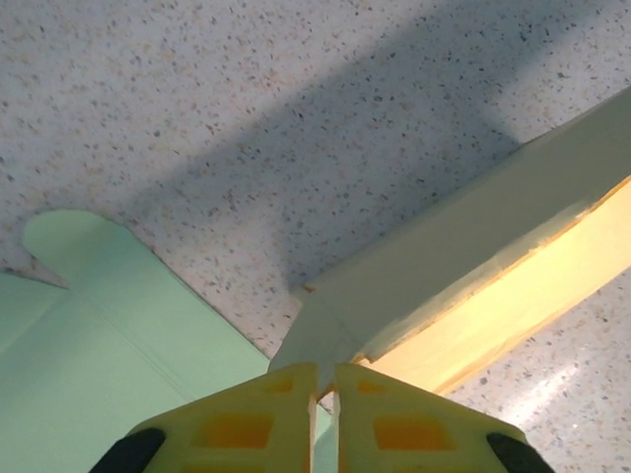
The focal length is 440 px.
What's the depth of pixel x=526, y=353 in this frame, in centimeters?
23.3 cm

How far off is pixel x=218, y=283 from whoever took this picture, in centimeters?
22.6 cm

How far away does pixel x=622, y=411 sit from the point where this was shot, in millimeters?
233 mm

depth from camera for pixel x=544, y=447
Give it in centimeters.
22.8 cm

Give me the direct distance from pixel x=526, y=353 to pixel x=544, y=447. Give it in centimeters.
4.8 cm

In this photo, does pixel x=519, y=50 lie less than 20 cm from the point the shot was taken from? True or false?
false

